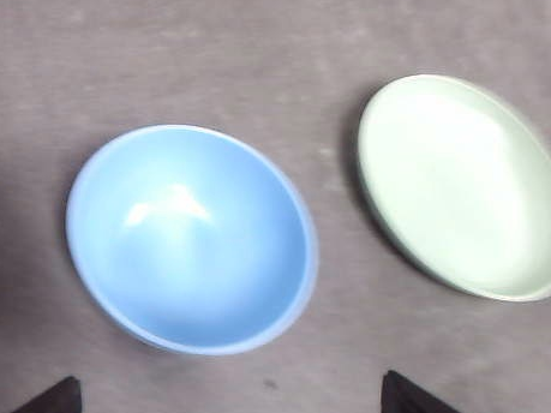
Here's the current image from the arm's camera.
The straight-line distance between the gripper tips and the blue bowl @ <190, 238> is 9.0in.
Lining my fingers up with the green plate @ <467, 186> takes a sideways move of 7.5in right.
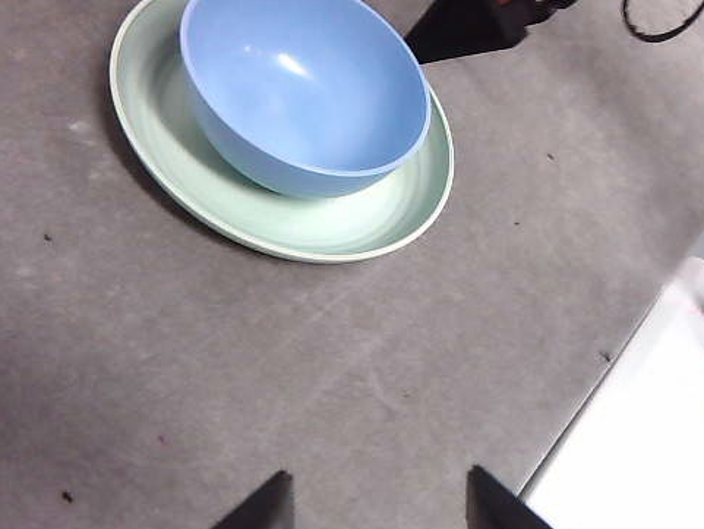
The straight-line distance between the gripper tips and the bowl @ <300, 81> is 13.5in.
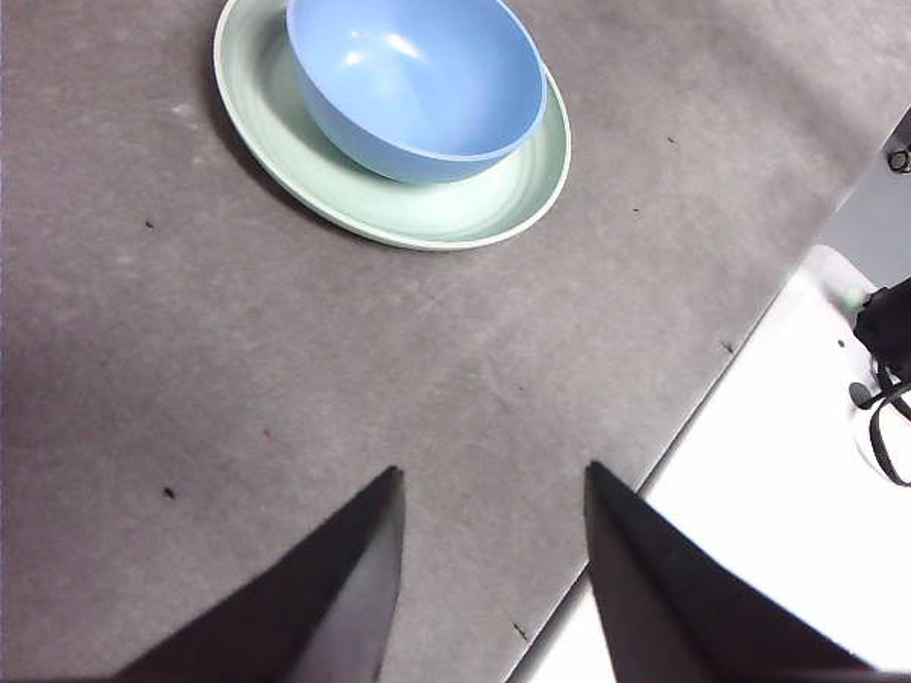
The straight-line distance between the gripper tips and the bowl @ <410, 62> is 13.6in.
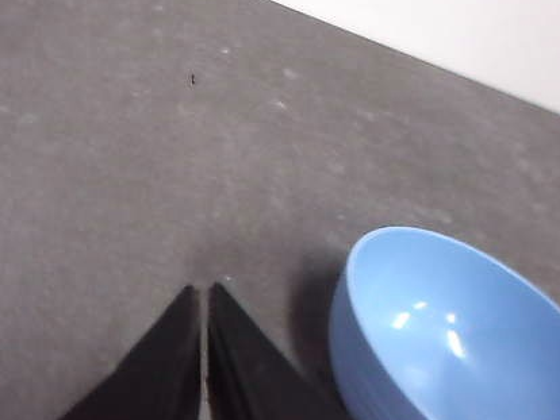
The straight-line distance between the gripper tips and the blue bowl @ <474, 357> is 9.4in.
